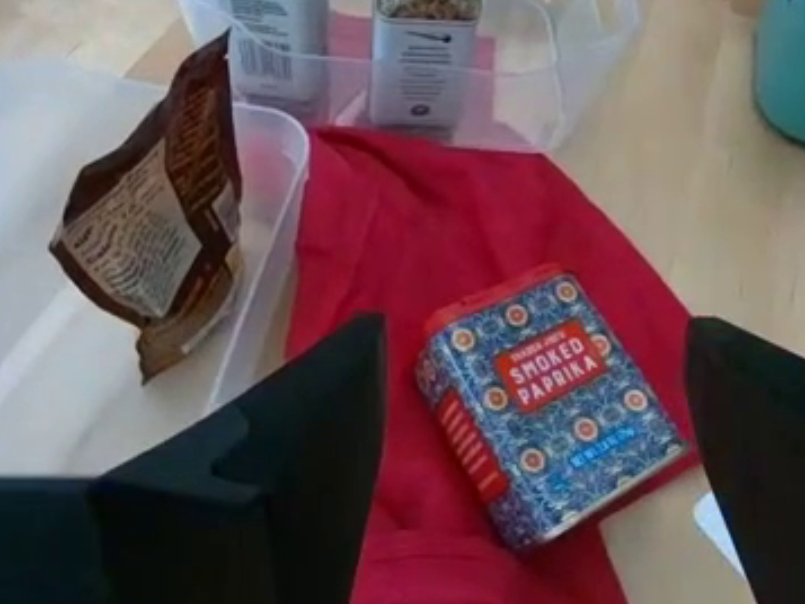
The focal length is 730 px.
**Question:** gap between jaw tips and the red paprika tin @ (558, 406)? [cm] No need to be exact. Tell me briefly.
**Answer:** Something like 14 centimetres.

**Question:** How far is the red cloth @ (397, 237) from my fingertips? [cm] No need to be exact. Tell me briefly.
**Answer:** Close to 19 centimetres.

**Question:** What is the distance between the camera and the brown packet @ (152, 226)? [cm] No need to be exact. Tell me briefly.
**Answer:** Maybe 23 centimetres.

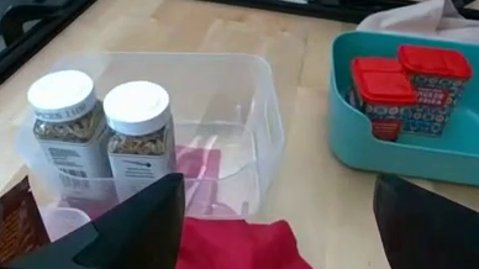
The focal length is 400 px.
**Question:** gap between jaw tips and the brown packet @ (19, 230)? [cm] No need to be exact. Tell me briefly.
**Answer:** Something like 17 centimetres.

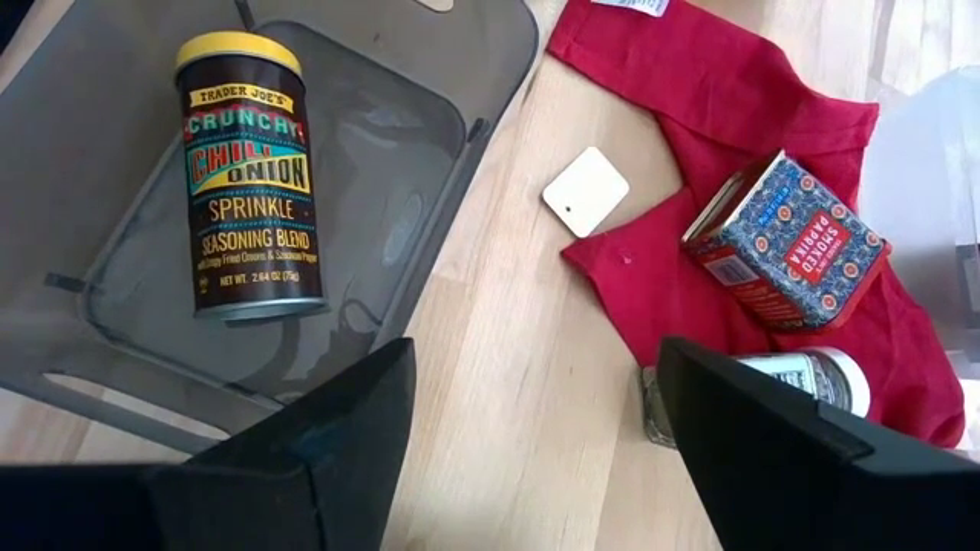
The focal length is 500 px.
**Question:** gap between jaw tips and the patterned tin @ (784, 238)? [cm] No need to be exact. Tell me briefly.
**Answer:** Something like 21 centimetres.

